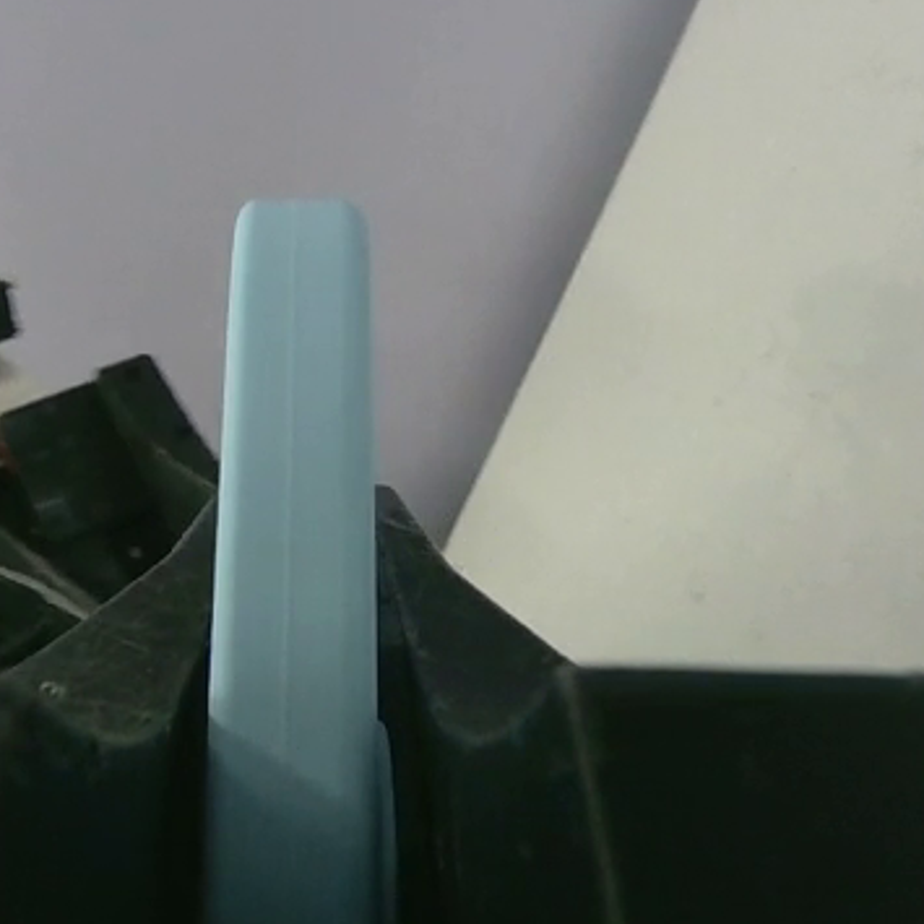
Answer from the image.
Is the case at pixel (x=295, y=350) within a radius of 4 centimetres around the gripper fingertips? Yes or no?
no
